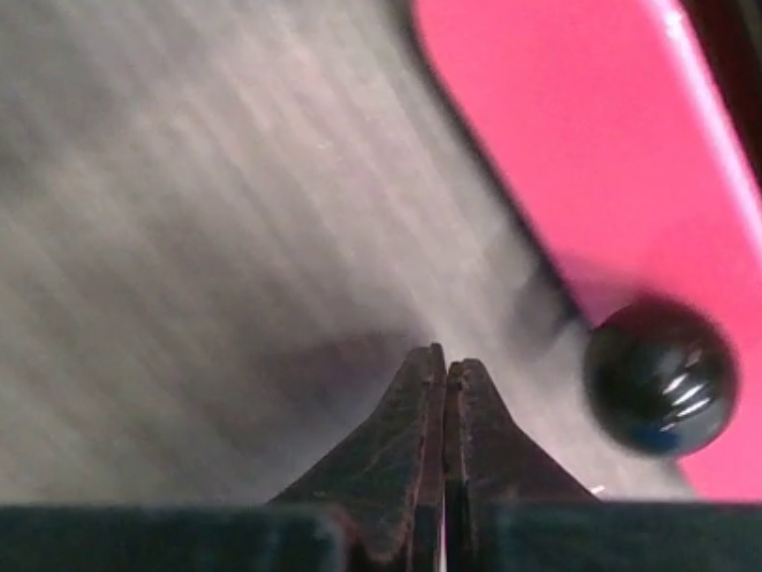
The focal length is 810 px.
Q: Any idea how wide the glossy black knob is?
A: around 28 mm
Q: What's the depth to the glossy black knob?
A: around 152 mm
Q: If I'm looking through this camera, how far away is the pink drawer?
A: around 133 mm
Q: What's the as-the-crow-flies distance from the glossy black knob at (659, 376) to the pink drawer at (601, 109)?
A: around 52 mm
